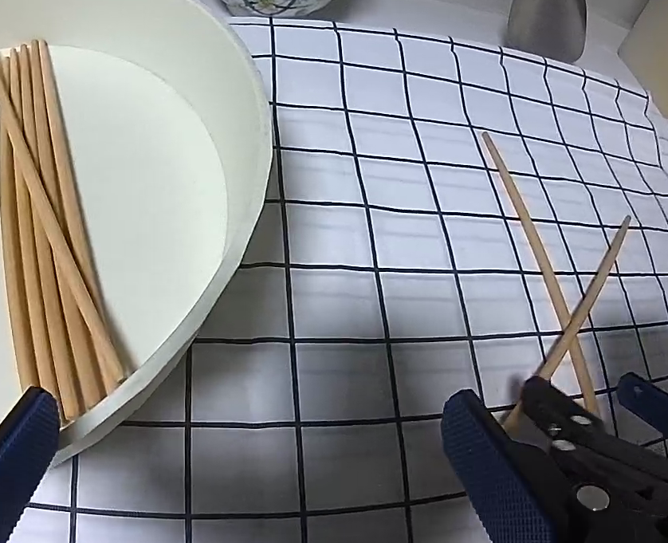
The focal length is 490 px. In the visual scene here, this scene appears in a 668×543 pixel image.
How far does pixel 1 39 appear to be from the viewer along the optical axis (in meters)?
0.230

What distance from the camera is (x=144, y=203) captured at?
0.211 metres

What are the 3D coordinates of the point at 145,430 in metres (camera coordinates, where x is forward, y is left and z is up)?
(0.184, 0.076, -0.067)

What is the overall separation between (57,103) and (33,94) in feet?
0.062

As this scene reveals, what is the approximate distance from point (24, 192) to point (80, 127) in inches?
2.04

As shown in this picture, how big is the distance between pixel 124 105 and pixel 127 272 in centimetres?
10.4

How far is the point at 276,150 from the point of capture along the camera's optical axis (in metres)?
0.277

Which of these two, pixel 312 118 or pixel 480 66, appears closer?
pixel 312 118

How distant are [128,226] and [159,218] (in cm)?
1.5

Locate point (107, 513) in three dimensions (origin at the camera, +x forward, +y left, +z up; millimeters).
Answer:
(162, 86, -98)

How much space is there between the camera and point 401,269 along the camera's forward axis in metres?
0.258

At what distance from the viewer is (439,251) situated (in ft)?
0.889

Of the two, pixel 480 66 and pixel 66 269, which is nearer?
pixel 66 269

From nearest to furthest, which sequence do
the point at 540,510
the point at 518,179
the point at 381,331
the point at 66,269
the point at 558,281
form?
1. the point at 540,510
2. the point at 66,269
3. the point at 381,331
4. the point at 558,281
5. the point at 518,179

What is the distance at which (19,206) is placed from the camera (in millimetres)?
188

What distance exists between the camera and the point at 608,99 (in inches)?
15.38

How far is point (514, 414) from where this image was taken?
233 mm

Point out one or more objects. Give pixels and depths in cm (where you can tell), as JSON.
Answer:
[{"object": "white cloth", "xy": [332, 282], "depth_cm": 24.3}, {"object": "metal spatula", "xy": [551, 3], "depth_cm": 35.9}, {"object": "cream oval tray", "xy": [244, 171]}]
